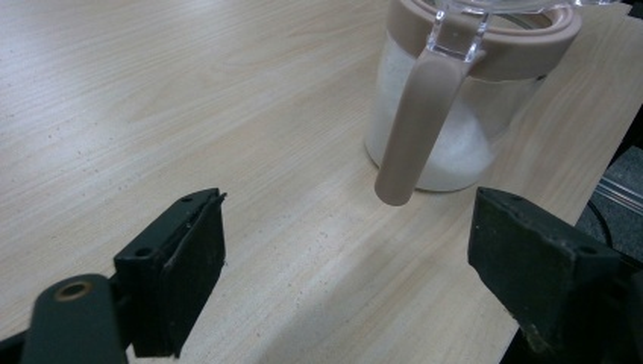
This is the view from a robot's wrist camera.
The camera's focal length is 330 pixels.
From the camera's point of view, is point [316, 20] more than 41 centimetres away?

no

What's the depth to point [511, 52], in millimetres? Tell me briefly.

The camera sees point [511, 52] at a depth of 120 millimetres.

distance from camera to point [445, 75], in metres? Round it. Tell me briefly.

Point [445, 75] sits 0.11 metres from the camera.

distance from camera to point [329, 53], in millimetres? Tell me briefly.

The camera sees point [329, 53] at a depth of 282 millimetres.

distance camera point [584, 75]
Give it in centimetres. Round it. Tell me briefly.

Point [584, 75] sits 29 centimetres from the camera.

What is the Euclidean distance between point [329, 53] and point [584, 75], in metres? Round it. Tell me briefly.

Straight-line distance, point [329, 53] to point [584, 75]: 0.23 metres.

